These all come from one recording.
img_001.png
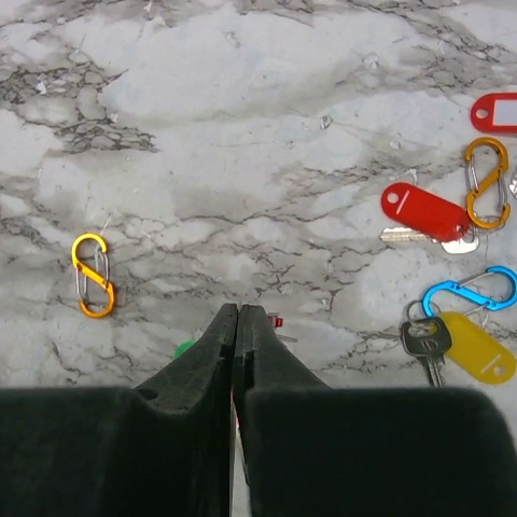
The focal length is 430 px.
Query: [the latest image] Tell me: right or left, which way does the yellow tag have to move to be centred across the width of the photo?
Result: left
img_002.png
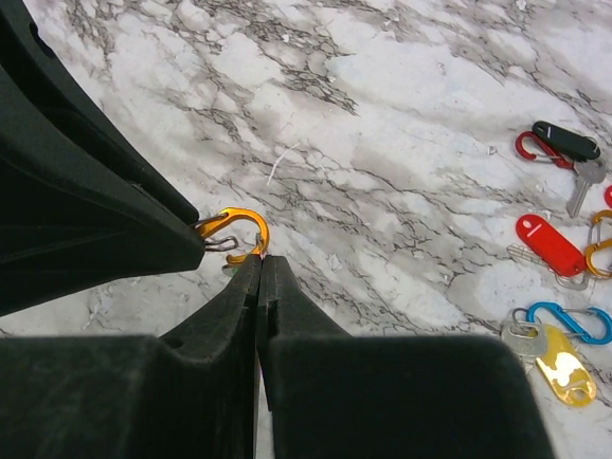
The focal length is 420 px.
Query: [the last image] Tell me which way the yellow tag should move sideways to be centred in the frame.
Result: left
